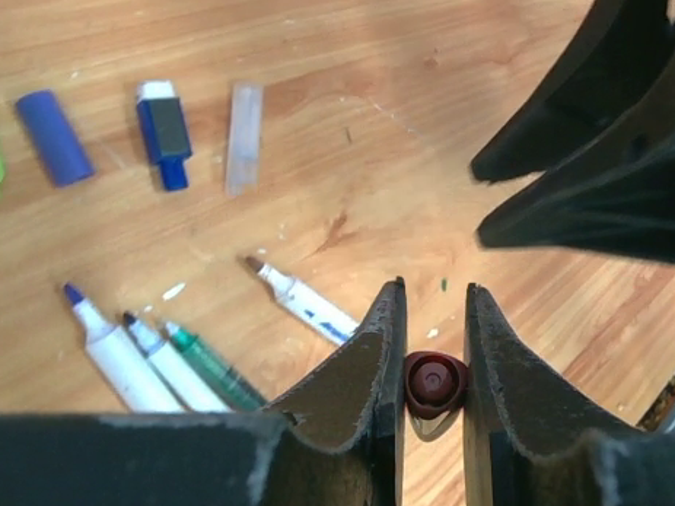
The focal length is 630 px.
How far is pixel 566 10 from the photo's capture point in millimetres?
401

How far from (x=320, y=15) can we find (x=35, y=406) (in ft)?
0.638

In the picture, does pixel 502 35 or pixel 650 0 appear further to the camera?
pixel 502 35

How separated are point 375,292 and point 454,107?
0.114 metres

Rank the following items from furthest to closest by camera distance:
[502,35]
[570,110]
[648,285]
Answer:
[648,285] > [502,35] > [570,110]

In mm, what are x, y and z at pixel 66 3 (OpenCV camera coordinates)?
(-94, -88, 236)

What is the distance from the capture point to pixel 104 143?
0.781 ft

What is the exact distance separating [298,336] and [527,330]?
143 millimetres

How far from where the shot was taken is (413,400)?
0.115 metres

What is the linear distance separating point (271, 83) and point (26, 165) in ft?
0.326

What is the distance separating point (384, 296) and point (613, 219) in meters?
0.114

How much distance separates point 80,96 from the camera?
236mm

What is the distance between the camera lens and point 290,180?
27.6cm

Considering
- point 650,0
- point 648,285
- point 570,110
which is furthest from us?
point 648,285

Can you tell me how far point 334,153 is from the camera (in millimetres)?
290

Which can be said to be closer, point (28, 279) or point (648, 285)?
point (28, 279)

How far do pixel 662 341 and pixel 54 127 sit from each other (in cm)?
39.2

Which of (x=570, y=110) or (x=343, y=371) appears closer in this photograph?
(x=343, y=371)

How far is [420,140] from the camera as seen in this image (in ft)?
1.041

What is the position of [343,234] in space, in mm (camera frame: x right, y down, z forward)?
(4, -9, 287)

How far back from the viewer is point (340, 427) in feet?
0.240

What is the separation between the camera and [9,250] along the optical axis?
8.67 inches

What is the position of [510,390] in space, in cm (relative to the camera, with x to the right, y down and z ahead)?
(2.4, 1.9, 8.5)
